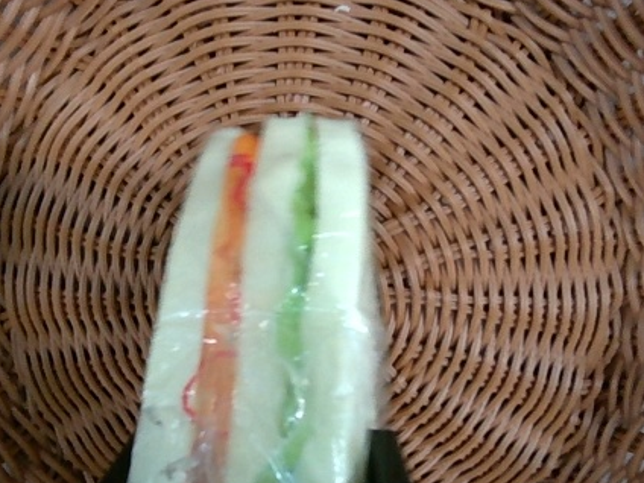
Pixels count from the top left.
1. Of the sandwich at 252,383 and the surface at 158,5, which lies nearer to the camera?
the sandwich at 252,383
2. Looking at this photo, what's the depth of the surface at 82,61?
0.195m
3. depth from camera for the surface at 63,266
0.204m
4. Distance between the sandwich at 252,383 and the surface at 63,266 please
0.108m
5. Measure the surface at 158,5 to the surface at 38,43, straight line.
0.040m
6. depth from camera for the surface at 38,43
0.186m
7. Quick one: depth of the surface at 111,9?
0.189m
8. How far back from the lens is the surface at 252,8?
0.189m
